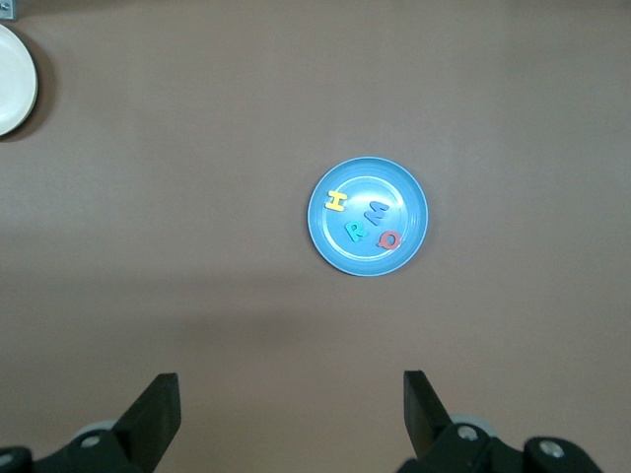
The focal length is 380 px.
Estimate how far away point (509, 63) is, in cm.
63.2
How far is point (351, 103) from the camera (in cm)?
64.3
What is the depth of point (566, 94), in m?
0.631
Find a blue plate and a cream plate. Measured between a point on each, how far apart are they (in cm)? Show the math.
Blue plate: at (367, 216), depth ~ 64.5 cm
Cream plate: at (18, 76), depth ~ 64.4 cm
Difference in the image plane ~ 64.0 cm
Depth difference = 64.5 - 64.4 = 0.1 cm
Straight-line distance = sqrt(difference in the image plane**2 + depth difference**2) = sqrt(64.0**2 + 0.1**2) = 64.0 cm
